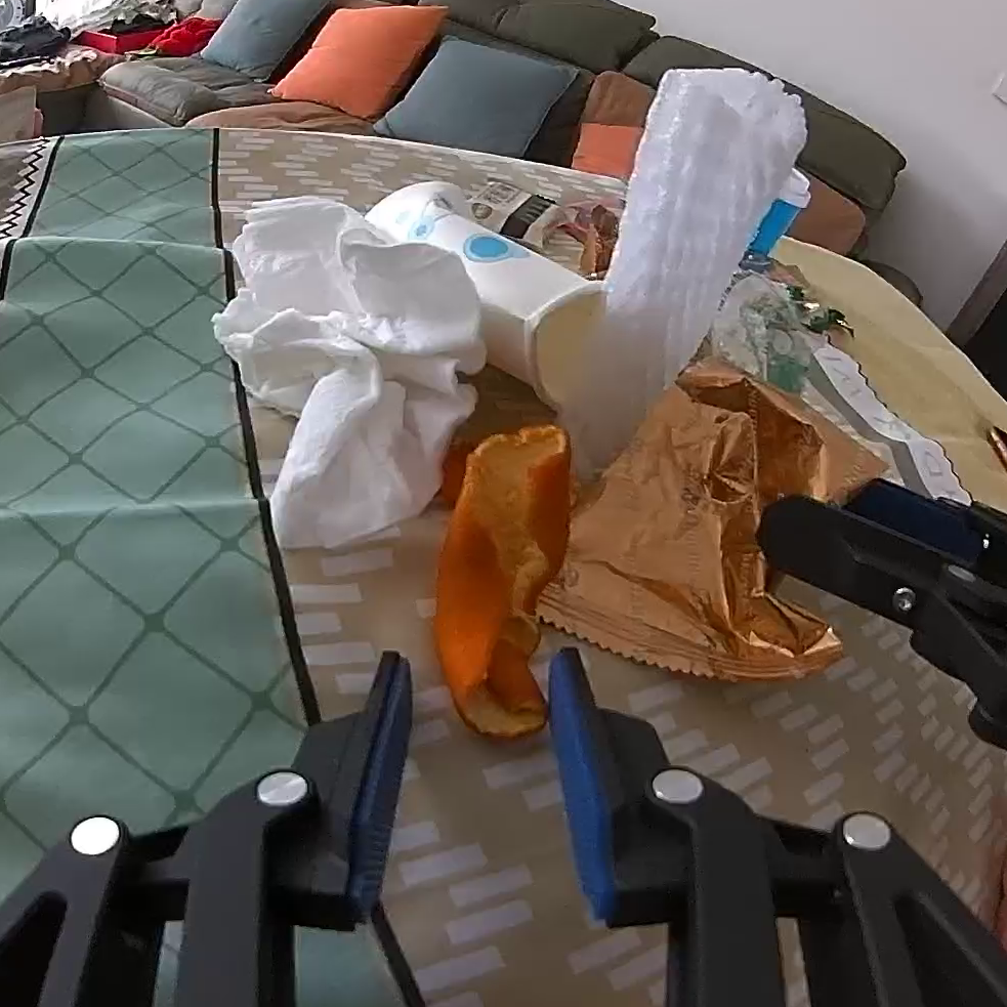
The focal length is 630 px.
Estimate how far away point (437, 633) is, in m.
0.132
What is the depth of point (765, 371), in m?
0.168
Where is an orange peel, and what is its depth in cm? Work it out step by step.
Location: (504, 588)
Edge pixels: (479, 734), (518, 429)
Span in the image = sqrt((518 - 479)**2 + (734 - 429)**2) = 307 px
True span ~ 6.3 cm
Distance = focal length * true span / span in the image = 630 * 6.3 / 307 = 12.9 cm
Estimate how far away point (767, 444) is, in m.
0.158
